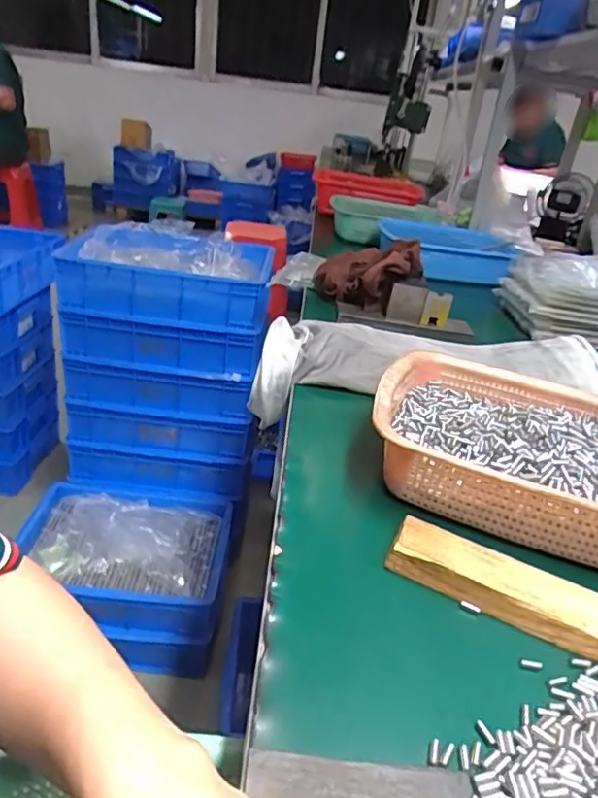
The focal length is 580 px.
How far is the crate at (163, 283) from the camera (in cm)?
117.0
